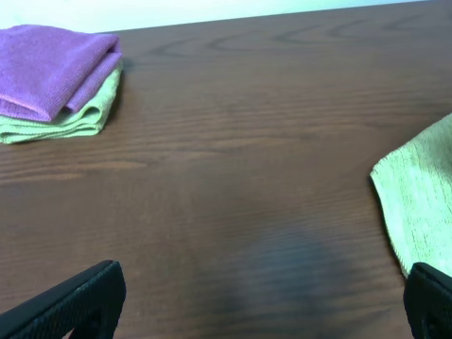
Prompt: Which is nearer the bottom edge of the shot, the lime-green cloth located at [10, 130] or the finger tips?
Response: the finger tips

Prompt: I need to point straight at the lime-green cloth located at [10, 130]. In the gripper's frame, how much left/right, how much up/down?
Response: 26.0 centimeters left, 3.0 centimeters down

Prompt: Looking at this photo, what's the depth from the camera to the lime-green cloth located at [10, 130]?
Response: 31.4 centimeters

